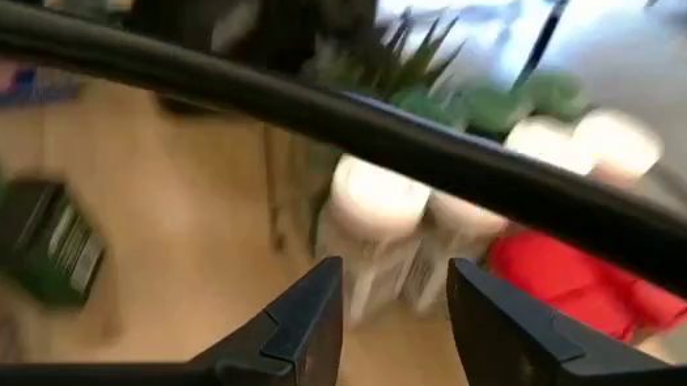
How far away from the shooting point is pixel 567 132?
0.754 ft

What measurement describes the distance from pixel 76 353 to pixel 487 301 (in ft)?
0.972

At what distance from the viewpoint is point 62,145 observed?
0.392 metres

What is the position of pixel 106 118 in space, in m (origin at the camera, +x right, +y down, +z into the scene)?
(-0.231, -0.073, 0.420)

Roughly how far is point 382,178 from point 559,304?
101 mm

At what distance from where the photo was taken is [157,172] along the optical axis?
383 millimetres

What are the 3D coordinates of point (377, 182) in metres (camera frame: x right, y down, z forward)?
(0.016, -0.005, 0.192)

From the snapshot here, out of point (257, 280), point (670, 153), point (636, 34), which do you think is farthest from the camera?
point (636, 34)

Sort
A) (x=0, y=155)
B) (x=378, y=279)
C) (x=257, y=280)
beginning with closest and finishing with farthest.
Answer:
(x=378, y=279) < (x=257, y=280) < (x=0, y=155)

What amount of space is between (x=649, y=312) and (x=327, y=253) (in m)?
0.157

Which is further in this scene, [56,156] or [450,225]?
[56,156]

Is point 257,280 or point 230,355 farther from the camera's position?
point 257,280

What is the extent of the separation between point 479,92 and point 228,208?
226 mm

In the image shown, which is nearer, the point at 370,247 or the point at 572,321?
the point at 572,321

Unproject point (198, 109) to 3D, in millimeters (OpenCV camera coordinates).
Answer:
(-144, -83, 425)

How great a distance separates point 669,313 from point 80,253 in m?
0.347

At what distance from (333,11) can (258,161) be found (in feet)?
0.589

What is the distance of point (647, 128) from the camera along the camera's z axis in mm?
1842

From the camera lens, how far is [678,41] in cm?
239.1

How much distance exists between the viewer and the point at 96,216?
0.347 metres

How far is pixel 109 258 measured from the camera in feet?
1.062

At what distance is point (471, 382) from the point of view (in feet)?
0.287

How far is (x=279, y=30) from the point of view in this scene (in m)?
0.266
